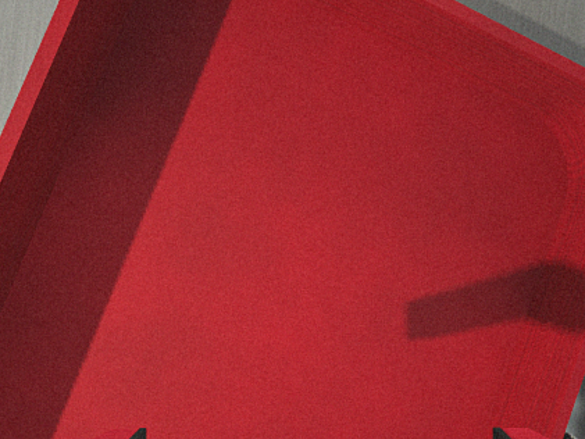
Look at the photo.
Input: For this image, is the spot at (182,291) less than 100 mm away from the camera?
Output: no
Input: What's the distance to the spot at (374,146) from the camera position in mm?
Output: 191 mm
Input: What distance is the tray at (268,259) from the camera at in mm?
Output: 184 mm
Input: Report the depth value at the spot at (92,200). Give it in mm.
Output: 177 mm
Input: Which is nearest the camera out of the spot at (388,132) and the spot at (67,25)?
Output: the spot at (67,25)
